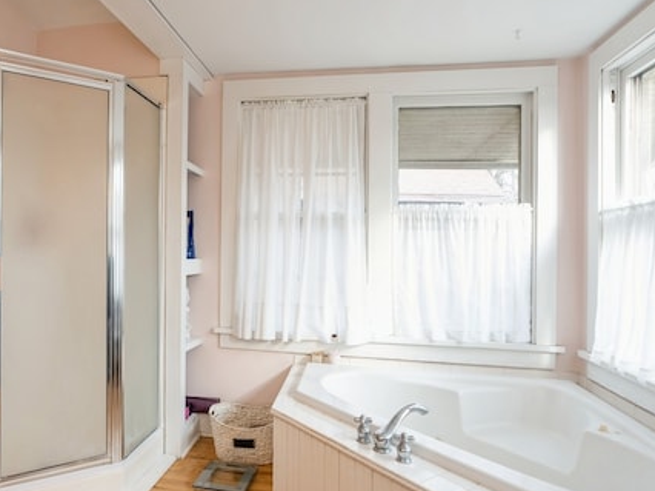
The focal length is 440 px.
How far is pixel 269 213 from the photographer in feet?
8.41

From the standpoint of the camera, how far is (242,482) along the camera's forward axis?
2051mm

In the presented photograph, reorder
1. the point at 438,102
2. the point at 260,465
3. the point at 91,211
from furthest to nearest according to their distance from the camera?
the point at 438,102 > the point at 260,465 > the point at 91,211

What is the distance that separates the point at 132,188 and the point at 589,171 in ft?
7.52

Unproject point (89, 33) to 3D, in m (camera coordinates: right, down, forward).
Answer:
(-1.40, -1.24, 2.42)

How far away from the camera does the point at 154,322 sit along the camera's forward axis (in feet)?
7.32

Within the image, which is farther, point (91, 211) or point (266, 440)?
point (266, 440)

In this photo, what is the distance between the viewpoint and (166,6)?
1888 mm

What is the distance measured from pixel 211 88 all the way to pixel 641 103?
2201 mm

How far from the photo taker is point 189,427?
7.96 ft

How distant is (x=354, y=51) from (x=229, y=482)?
229 cm

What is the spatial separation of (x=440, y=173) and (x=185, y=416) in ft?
6.64

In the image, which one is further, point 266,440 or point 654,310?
point 266,440

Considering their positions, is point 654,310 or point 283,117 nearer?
point 654,310

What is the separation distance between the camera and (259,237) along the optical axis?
8.44 ft

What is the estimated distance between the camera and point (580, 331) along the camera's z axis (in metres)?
2.56

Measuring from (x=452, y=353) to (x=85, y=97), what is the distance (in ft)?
7.46

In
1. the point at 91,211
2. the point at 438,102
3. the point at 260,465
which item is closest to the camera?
the point at 91,211

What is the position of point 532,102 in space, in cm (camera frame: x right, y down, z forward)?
(111, -79, 265)

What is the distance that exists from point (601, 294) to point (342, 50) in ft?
5.71

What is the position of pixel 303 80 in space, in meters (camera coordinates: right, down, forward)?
(-0.16, -0.97, 2.61)

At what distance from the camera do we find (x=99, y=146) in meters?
1.80

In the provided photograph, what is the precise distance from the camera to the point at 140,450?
6.56ft
